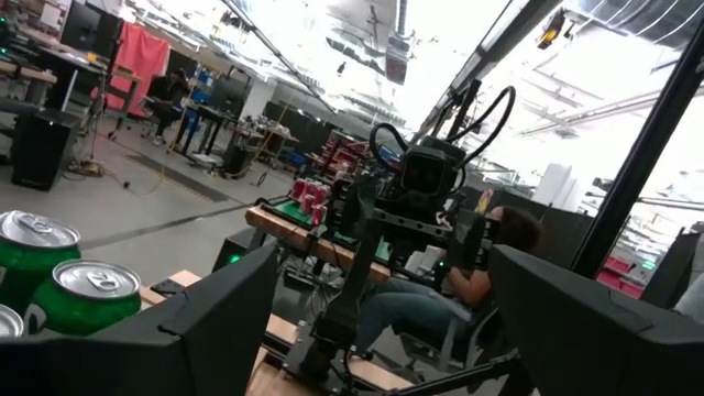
1. Tool tip moves 16 cm along its heading. Still short of the green can near (86,298) afterwards?
No.
2. How far should you strafe to line up with the green can near (86,298)? Answer in a sentence.
The lateral shift required before the jaws line up with the green can near (86,298) is 18.6 cm to the left.
